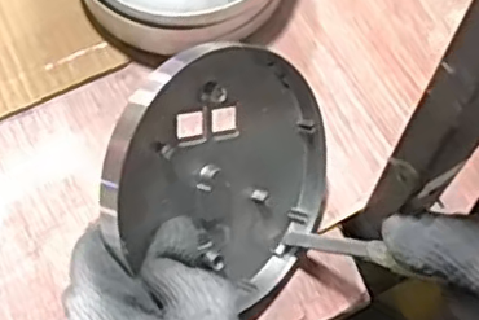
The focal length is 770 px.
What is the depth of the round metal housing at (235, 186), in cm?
39.7
